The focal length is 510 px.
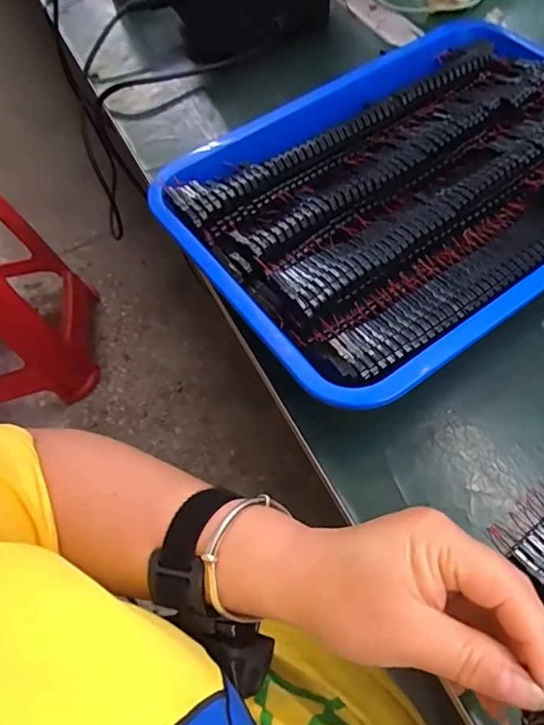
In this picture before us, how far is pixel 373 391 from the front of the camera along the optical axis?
288 mm

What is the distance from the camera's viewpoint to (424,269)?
14.08 inches

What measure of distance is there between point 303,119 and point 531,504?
0.36m

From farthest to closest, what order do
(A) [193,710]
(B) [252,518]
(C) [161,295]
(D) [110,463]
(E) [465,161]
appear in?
(C) [161,295] → (E) [465,161] → (D) [110,463] → (B) [252,518] → (A) [193,710]

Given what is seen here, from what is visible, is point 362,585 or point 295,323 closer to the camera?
point 362,585

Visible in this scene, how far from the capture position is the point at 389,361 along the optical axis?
30.8cm

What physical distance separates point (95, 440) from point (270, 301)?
0.14m

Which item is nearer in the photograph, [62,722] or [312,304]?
[62,722]

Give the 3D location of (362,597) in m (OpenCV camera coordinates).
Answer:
(0.037, 0.096, 0.197)

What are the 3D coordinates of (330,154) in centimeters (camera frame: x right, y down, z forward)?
(4.9, -16.1, 40.7)

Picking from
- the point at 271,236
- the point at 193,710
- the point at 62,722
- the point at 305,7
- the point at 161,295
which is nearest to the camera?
the point at 62,722

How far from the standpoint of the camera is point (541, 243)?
0.34 meters

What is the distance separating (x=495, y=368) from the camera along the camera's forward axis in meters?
0.33

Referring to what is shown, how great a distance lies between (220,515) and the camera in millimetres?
258

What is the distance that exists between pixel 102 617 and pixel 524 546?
0.21m

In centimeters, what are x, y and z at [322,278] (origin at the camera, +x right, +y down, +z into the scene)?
(3.4, -5.3, 32.9)

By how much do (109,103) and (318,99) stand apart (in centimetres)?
23.7

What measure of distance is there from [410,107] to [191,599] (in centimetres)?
39.9

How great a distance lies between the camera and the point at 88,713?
17.9 cm

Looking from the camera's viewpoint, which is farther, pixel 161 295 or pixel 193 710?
pixel 161 295

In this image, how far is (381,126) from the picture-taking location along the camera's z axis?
417 millimetres

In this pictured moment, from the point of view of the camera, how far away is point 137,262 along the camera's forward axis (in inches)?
61.82

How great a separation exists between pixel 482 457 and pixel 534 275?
0.400 ft
